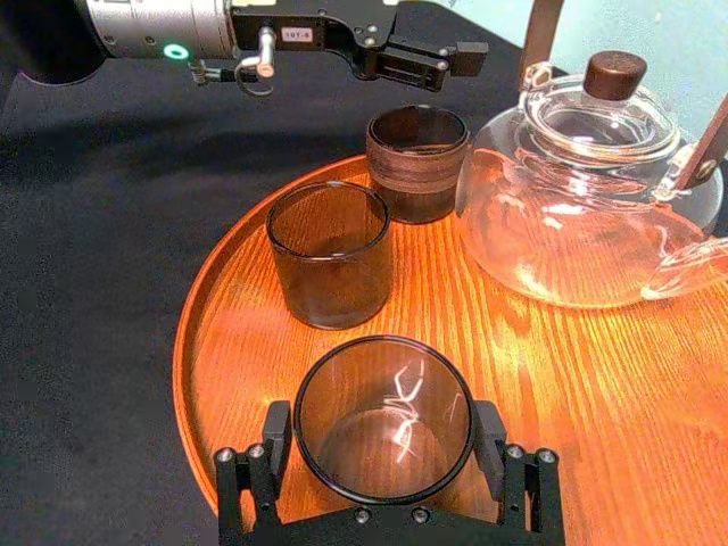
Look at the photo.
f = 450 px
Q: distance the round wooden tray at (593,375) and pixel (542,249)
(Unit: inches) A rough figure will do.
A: Somewhere around 3 inches.
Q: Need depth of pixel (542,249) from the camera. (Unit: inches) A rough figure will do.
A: The depth is 9 inches.
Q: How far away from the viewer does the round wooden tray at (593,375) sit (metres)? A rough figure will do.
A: Roughly 0.23 metres from the viewpoint.
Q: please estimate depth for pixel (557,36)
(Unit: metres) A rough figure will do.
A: Somewhere near 0.51 metres.
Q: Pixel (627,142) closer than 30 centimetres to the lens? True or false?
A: True.
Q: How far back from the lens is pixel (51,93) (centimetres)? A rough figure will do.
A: Roughly 52 centimetres from the viewpoint.
